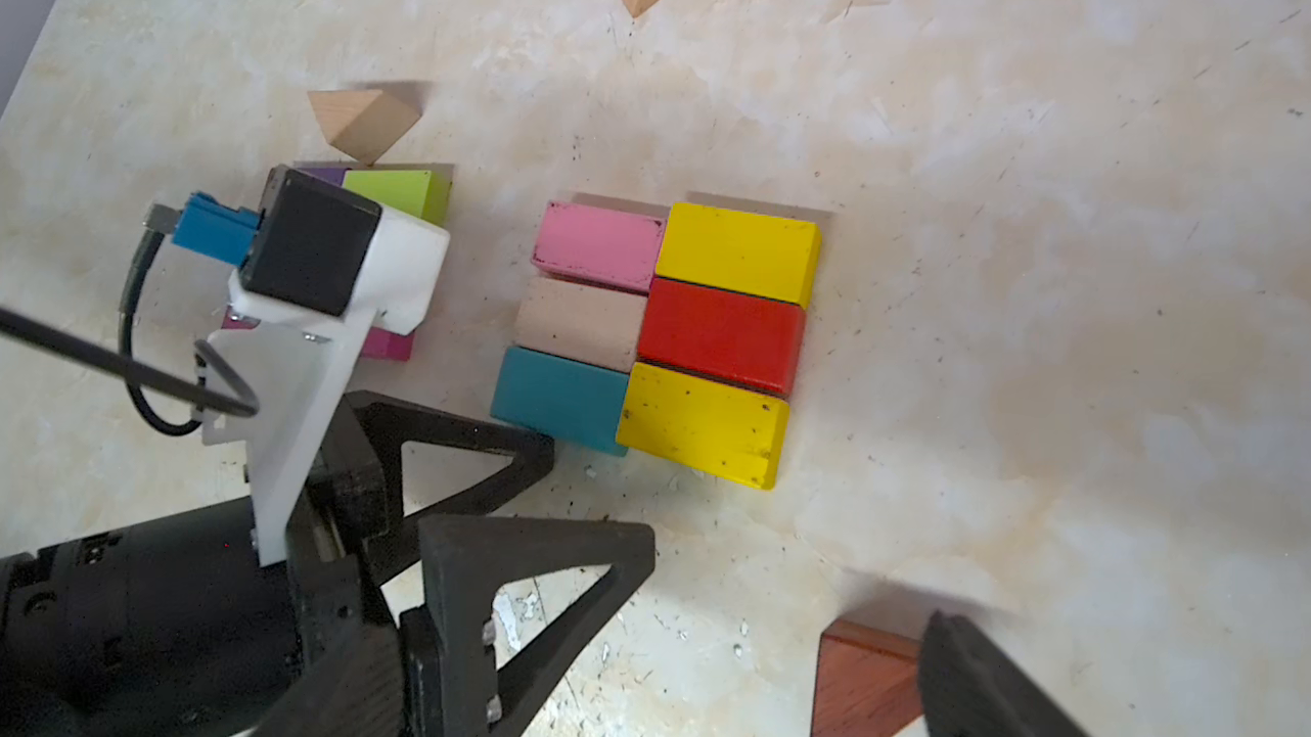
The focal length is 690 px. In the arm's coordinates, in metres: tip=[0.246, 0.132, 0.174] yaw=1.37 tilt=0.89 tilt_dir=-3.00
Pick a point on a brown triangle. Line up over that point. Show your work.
Brown triangle: pixel (866, 706)
Going straight down, the gripper lands at: (842, 593)
Error right in the image ≈ 0.010 m
Error up in the image ≈ -0.027 m
Image right, in the arm's axes = (cos(yaw), sin(yaw)) = (cos(1.37), sin(1.37)) = (0.199, 0.980)
Image up, in the arm's axes = (-sin(yaw), cos(yaw)) = (-0.980, 0.199)
Move = error right × image right + error up × image up = 0.010 × (0.199, 0.980) + (-0.027) × (-0.980, 0.199) = (0.028, 0.004) m
Goal = tip + move = (0.246, 0.132) + (0.028, 0.004) = (0.274, 0.136) m
Distance to move = √(0.028² + 0.004²) = 0.028 m
Already lined up (within 0.02 m)? 0.028 ≥ 0.02, so no
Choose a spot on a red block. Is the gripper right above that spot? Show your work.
Red block: pixel (729, 335)
Going straight down, the gripper lands at: (842, 593)
Error right in the image ≈ -0.032 m
Error up in the image ≈ 0.084 m
Image right, in the arm's axes = (cos(yaw), sin(yaw)) = (cos(1.37), sin(1.37)) = (0.199, 0.980)
Image up, in the arm's axes = (-sin(yaw), cos(yaw)) = (-0.980, 0.199)
Move = error right × image right + error up × image up = -0.032 × (0.199, 0.980) + 0.084 × (-0.980, 0.199) = (-0.089, -0.015) m
Goal = tip + move = (0.246, 0.132) + (-0.089, -0.015) = (0.157, 0.117) m
Distance to move = √((-0.089)² + (-0.015)²) = 0.090 m
Lined up (within 0.02 m)? 0.090 ≥ 0.02, so no
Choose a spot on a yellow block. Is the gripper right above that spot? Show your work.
Yellow block: pixel (710, 425)
Going straight down, the gripper lands at: (842, 593)
Error right in the image ≈ -0.041 m
Error up in the image ≈ 0.053 m
Image right, in the arm's axes = (cos(yaw), sin(yaw)) = (cos(1.37), sin(1.37)) = (0.199, 0.980)
Image up, in the arm's axes = (-sin(yaw), cos(yaw)) = (-0.980, 0.199)
Move = error right × image right + error up × image up = -0.041 × (0.199, 0.980) + 0.053 × (-0.980, 0.199) = (-0.060, -0.030) m
Goal = tip + move = (0.246, 0.132) + (-0.060, -0.030) = (0.186, 0.102) m
Distance to move = √((-0.060)² + (-0.030)²) = 0.067 m
Lined up (within 0.02 m)? 0.067 ≥ 0.02, so no
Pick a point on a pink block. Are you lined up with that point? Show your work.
Pink block: pixel (593, 246)
Going straight down, the gripper lands at: (842, 593)
Error right in the image ≈ -0.091 m
Error up in the image ≈ 0.126 m
Image right, in the arm's axes = (cos(yaw), sin(yaw)) = (cos(1.37), sin(1.37)) = (0.199, 0.980)
Image up, in the arm's axes = (-sin(yaw), cos(yaw)) = (-0.980, 0.199)
Move = error right × image right + error up × image up = -0.091 × (0.199, 0.980) + 0.126 × (-0.980, 0.199) = (-0.142, -0.064) m
Goal = tip + move = (0.246, 0.132) + (-0.142, -0.064) = (0.104, 0.068) m
Distance to move = √((-0.142)² + (-0.064)²) = 0.156 m
Lined up (within 0.02 m)? 0.156 ≥ 0.02, so no
